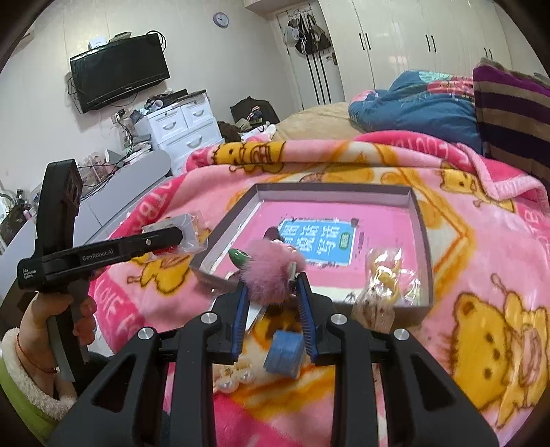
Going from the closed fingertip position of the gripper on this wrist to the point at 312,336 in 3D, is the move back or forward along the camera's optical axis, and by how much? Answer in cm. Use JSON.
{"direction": "back", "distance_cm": 5.9}

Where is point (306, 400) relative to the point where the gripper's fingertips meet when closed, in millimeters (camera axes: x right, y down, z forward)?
(29, 126, 18)

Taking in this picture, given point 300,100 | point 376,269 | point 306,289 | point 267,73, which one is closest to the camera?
point 306,289

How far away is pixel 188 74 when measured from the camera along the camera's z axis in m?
1.449

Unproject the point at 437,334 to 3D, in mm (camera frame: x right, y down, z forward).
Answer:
(175, 114, 152)

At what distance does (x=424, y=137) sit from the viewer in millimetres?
376

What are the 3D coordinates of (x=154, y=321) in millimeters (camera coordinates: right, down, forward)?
(-173, 137, 248)

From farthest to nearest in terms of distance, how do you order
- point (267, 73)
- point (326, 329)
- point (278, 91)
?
point (278, 91) > point (267, 73) > point (326, 329)

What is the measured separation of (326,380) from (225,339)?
154 millimetres

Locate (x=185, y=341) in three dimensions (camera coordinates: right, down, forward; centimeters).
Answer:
(-3.1, 4.0, 6.0)

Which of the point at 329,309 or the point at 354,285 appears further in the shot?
the point at 354,285

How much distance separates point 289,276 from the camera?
11.6 centimetres

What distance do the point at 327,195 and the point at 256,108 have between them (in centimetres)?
200.8

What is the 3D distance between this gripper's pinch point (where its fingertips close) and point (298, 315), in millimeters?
117

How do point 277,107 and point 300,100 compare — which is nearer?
point 277,107

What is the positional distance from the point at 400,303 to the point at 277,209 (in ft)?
0.893

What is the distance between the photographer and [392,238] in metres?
0.273

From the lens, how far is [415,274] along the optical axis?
0.215m

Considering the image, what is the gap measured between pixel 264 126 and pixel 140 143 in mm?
1137

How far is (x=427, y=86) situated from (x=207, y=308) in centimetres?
75.3

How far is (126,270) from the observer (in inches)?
13.58

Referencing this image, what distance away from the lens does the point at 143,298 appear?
0.292 metres

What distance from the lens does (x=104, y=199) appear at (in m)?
0.867

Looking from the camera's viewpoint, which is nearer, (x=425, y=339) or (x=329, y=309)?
(x=329, y=309)

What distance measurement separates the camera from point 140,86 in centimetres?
107.1

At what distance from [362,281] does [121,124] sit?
65.43 inches

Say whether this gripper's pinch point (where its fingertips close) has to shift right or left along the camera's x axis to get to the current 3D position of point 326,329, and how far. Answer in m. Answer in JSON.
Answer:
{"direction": "right", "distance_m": 0.019}
